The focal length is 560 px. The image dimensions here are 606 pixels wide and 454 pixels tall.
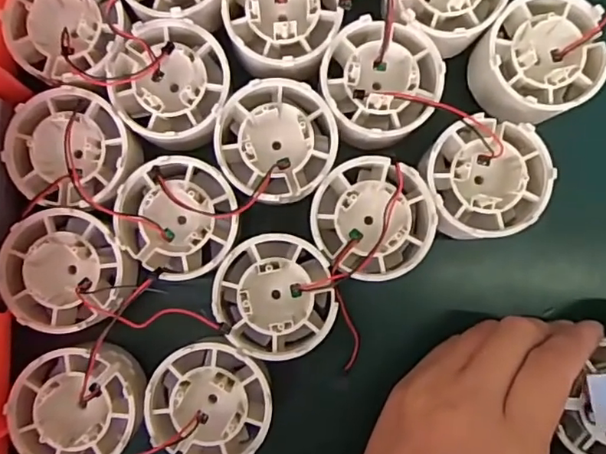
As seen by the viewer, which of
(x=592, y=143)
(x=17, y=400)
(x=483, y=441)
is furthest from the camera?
(x=592, y=143)

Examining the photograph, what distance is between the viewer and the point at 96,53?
0.241 m

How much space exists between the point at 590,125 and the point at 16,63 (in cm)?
28.9

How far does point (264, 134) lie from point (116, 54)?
72 millimetres

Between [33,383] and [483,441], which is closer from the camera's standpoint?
[483,441]

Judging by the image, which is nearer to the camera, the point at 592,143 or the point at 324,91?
the point at 324,91

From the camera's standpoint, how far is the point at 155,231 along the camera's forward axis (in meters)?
0.239

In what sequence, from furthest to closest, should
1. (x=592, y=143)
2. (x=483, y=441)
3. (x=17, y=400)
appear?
(x=592, y=143) > (x=17, y=400) > (x=483, y=441)

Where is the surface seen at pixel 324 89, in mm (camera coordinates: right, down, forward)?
(9, -58, 238)

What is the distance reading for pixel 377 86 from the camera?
25.5 cm

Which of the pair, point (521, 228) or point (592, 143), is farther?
point (592, 143)

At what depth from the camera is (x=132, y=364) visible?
0.249 m

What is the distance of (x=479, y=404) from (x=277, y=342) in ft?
0.268

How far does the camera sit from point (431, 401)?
0.223m

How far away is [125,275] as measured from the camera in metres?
0.233

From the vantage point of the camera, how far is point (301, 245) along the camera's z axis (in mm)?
234

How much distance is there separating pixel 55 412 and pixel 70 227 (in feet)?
0.264

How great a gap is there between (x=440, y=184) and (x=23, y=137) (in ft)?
0.592

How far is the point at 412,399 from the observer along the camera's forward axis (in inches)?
9.08

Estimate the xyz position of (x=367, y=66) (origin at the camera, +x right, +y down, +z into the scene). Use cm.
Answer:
(2.9, -7.2, 25.2)

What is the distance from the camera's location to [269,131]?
247mm

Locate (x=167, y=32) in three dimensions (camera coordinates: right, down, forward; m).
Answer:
(-0.059, -0.085, 0.241)

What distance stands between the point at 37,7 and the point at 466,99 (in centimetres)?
19.8
